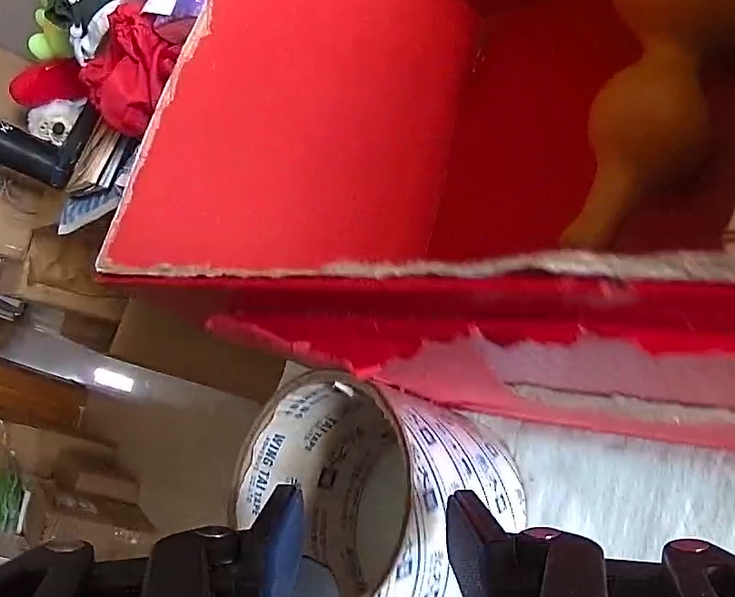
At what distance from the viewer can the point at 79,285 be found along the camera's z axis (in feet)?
3.249

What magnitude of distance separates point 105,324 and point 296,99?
3.258ft

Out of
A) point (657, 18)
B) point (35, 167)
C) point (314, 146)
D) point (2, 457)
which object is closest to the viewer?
point (657, 18)

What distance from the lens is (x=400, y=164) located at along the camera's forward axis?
0.245 m

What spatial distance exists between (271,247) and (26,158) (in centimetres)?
66.7

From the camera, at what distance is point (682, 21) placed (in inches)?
6.34

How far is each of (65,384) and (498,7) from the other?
1.981 metres

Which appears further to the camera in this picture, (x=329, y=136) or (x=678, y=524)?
(x=329, y=136)

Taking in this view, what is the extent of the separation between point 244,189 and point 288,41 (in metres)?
0.052

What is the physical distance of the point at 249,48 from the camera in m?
0.197

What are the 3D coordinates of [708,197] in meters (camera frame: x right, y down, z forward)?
(0.099, -0.030, 0.178)

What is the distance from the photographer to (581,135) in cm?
22.1

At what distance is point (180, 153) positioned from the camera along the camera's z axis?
0.185m

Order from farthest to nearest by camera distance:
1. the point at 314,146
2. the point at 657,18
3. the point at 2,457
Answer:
the point at 2,457, the point at 314,146, the point at 657,18

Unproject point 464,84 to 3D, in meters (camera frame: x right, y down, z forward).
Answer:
(0.040, -0.088, 0.266)

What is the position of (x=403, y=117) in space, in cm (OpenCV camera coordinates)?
(1.3, -6.7, 24.5)

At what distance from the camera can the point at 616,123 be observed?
171 millimetres

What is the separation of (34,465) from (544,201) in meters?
1.505

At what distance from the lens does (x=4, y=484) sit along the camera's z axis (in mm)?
1344

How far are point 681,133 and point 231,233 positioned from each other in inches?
5.19

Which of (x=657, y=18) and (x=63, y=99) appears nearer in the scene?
(x=657, y=18)

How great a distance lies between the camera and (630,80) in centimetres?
16.9
